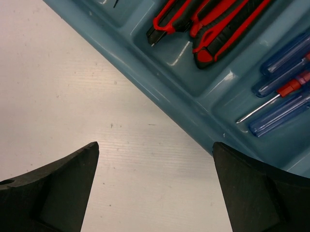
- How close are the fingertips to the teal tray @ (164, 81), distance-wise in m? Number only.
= 0.071
